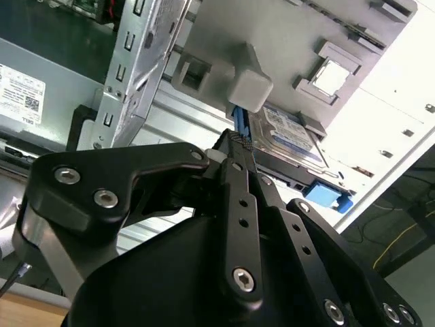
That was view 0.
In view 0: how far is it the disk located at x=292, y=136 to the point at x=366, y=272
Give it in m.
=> 0.211 meters
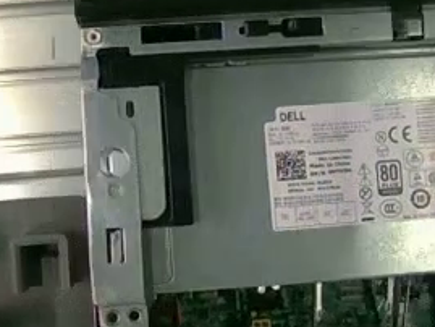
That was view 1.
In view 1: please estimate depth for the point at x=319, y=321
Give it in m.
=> 0.363 meters
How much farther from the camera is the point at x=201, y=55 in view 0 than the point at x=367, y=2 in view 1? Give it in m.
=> 0.112 meters
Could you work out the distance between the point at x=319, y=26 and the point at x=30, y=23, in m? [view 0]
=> 0.318 meters
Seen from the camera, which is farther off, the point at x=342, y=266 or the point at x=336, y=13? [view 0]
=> the point at x=336, y=13
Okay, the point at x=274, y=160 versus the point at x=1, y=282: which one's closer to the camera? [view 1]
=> the point at x=274, y=160
